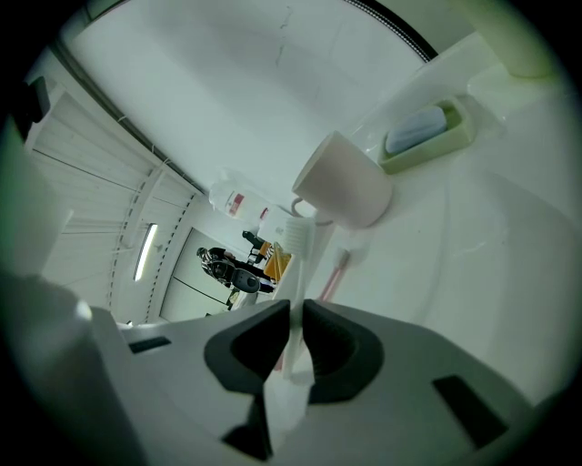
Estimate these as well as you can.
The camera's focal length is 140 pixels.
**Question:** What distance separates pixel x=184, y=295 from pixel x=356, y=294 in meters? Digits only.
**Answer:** 5.550

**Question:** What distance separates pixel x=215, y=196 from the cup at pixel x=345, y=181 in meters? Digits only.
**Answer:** 1.136

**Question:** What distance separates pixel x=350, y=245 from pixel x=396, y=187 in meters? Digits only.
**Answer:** 0.088

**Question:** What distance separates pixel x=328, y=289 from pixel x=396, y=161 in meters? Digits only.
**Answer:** 0.175

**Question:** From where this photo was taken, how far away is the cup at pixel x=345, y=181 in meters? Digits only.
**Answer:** 0.115

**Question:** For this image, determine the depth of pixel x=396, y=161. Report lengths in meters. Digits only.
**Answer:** 0.132

